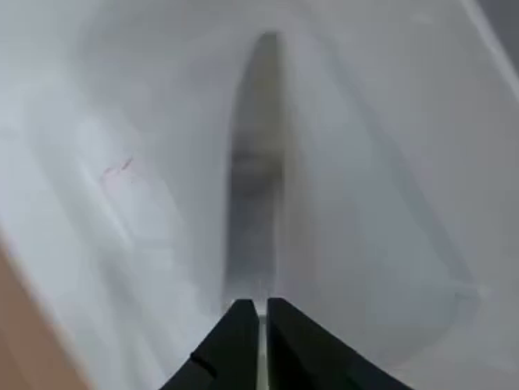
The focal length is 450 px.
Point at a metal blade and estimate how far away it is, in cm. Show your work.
Pixel: (257, 129)
Edge pixels: (230, 168), (282, 171)
Size in the image = √((282 - 230)² + (171 - 168)²) = 52 px
Actual size ≈ 2.1 cm
Distance = focal length × actual size / size in the image = 450 × 2.1 / 52 = 18.2 cm
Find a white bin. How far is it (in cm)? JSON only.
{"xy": [62, 85], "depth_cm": 18.9}
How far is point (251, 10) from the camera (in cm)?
18.0
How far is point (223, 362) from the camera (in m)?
0.071
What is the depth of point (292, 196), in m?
0.188
